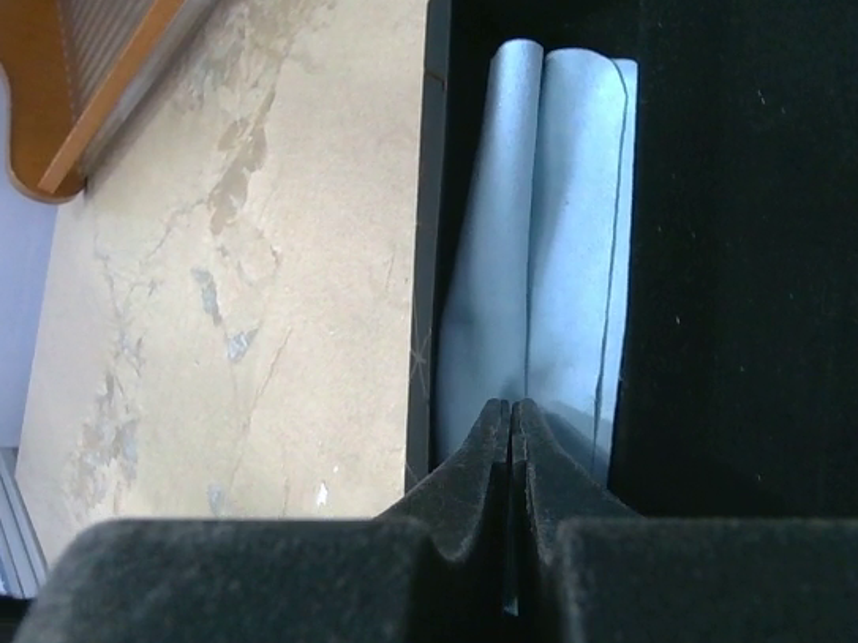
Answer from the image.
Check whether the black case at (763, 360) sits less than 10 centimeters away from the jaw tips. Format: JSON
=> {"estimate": true}
